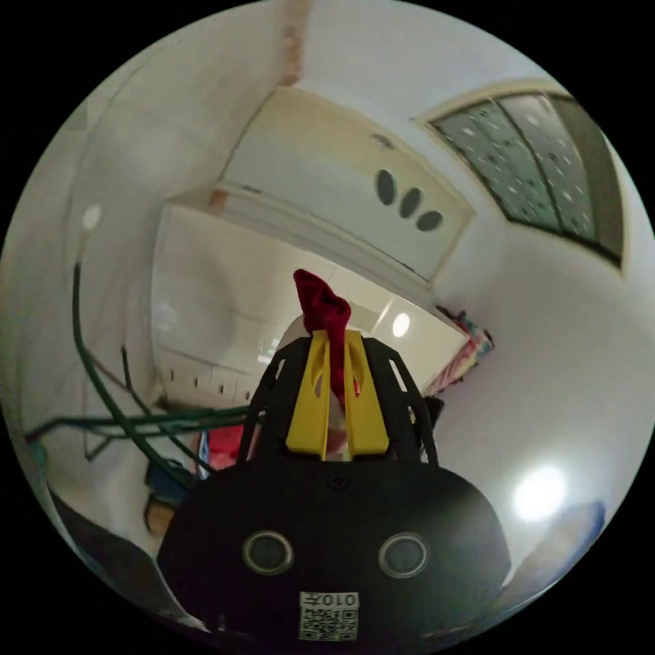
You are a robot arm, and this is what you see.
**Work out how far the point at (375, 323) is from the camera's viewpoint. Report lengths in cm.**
Around 159.4 centimeters.

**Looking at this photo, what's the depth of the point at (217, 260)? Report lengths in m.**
1.200 meters, roughly.

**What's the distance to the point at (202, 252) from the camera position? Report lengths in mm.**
Roughly 1145 millimeters from the viewpoint.

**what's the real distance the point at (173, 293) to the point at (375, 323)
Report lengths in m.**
I'd say 1.750 meters.

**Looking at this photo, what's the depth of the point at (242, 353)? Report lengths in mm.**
1640 millimeters.

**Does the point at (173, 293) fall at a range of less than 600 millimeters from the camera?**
no

